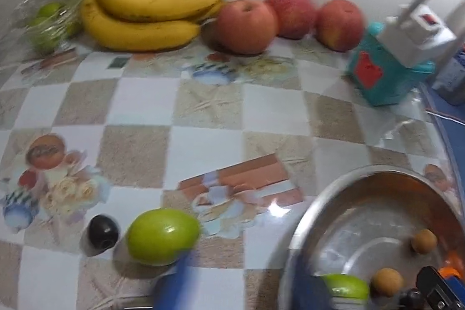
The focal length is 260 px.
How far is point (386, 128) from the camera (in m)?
0.268
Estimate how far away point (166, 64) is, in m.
0.256
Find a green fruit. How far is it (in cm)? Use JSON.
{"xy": [158, 235], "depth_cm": 15.8}
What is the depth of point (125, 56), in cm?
25.7
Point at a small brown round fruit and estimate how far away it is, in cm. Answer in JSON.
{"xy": [387, 282], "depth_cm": 17.8}
